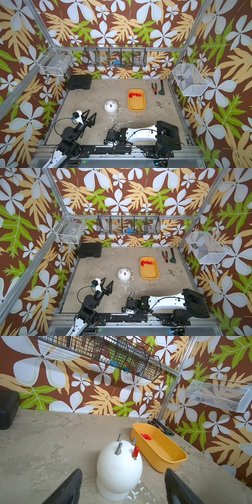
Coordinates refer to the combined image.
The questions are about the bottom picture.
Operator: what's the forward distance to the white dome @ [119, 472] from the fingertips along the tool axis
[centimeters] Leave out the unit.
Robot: 9.1
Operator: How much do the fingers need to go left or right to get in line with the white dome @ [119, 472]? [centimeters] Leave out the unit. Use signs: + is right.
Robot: -1.1
